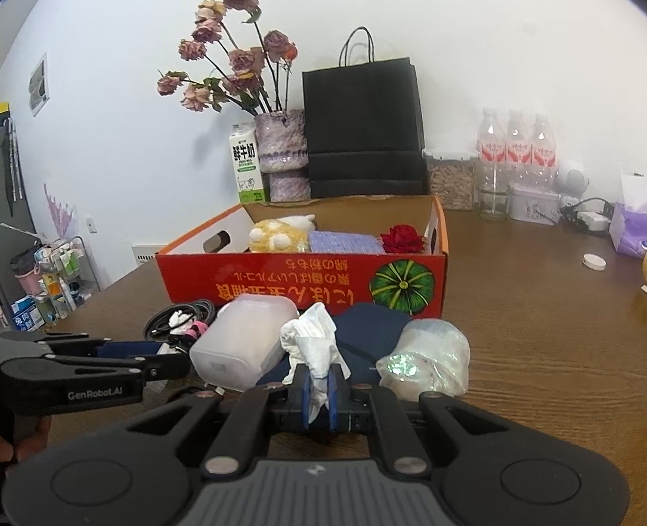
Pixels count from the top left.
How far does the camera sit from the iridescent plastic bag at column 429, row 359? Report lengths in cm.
17.3 cm.
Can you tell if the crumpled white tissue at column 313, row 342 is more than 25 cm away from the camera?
No.
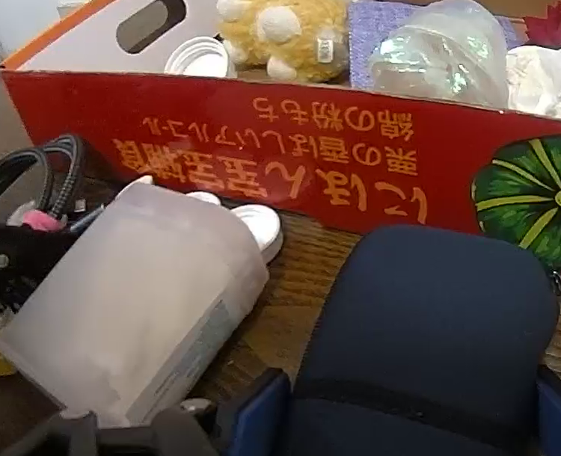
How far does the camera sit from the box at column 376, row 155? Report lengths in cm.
18.4 cm.
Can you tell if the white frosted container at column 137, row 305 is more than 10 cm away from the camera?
Yes.
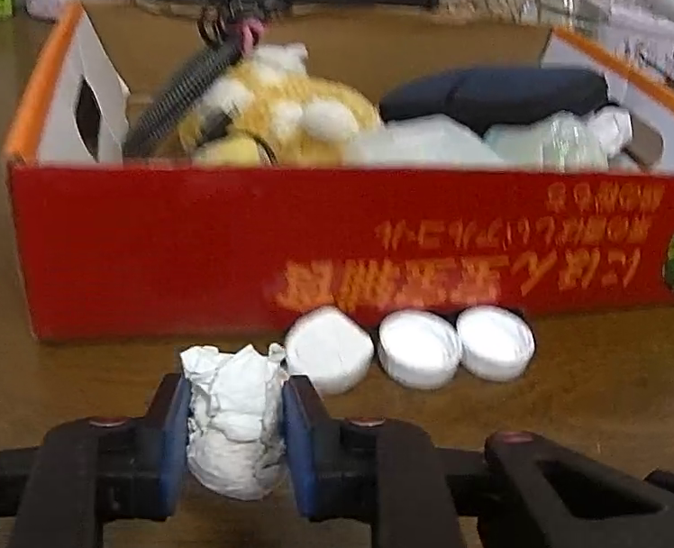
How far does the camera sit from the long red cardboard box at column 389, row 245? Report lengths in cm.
22.8 cm.
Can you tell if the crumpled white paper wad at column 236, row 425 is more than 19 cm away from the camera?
No.
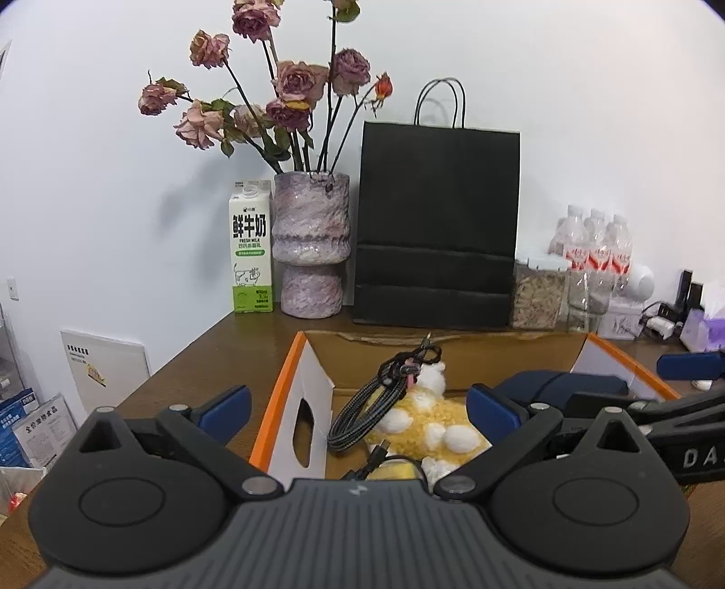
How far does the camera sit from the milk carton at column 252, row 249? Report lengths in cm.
55.8 cm.
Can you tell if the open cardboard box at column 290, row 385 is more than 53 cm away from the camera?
No.
